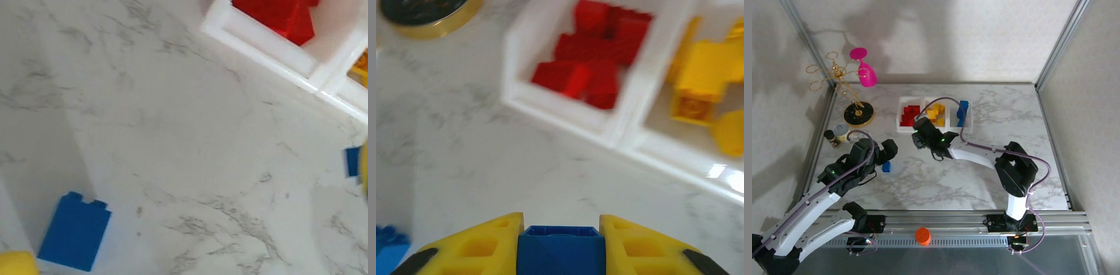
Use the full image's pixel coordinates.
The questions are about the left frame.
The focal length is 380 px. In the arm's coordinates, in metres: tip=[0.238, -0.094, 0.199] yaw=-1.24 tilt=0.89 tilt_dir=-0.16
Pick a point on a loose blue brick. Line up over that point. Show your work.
Loose blue brick: pixel (74, 231)
Going straight down, the gripper lands at: (99, 256)
Offset right in the picture ≈ -0.016 m
Offset up in the picture ≈ 0.015 m
Picture right, in the arm's axes = (cos(yaw), sin(yaw)) = (cos(-1.24), sin(-1.24)) = (0.325, -0.946)
Picture up, in the arm's axes = (-sin(yaw), cos(yaw)) = (0.946, 0.325)
Move = offset right * picture right + offset up * picture up = -0.016 * (0.325, -0.946) + 0.015 * (0.946, 0.325) = (0.009, 0.020) m
Goal = tip + move = (0.238, -0.094) + (0.009, 0.020) = (0.247, -0.074) m
Distance to move = sqrt(0.009^2 + 0.020^2) = 0.022 m
Lined up before moving (within 0.02 m)? 0.022 >= 0.02, so no
